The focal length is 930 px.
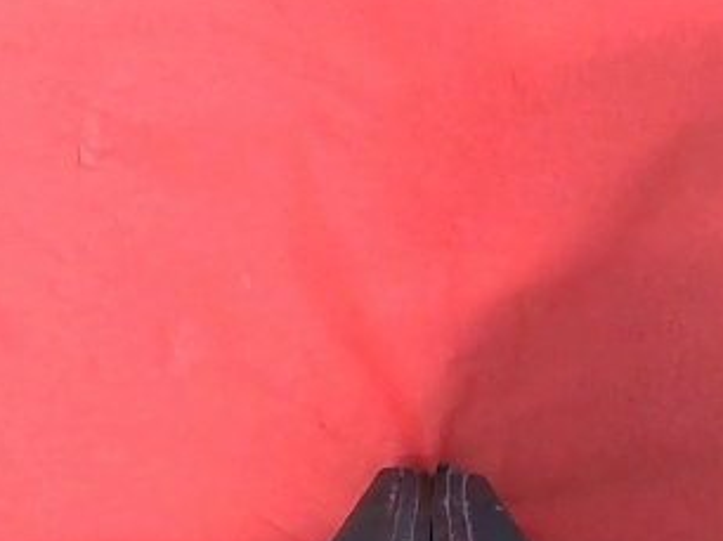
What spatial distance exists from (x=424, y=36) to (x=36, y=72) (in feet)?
0.212

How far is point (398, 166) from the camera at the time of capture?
15.4 centimetres

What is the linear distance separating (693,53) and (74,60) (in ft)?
0.331

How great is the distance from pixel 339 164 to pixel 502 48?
0.032m

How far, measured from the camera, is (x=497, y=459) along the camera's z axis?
0.147 metres

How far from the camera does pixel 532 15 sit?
0.153 m

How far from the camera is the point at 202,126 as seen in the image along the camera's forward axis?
0.158 meters

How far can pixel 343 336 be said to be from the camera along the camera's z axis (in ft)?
0.499

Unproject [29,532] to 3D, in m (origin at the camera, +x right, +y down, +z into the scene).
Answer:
(-0.056, 0.044, 0.157)

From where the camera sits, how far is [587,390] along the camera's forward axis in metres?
0.146

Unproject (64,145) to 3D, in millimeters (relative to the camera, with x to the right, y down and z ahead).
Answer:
(-49, -20, 161)

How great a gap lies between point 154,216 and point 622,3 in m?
0.083

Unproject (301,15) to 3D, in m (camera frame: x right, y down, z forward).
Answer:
(-0.009, -0.041, 0.157)

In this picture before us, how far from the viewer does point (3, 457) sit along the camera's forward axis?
158mm

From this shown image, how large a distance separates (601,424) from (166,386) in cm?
7.1

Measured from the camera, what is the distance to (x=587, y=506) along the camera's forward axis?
0.475 ft

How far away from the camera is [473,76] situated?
0.154 metres
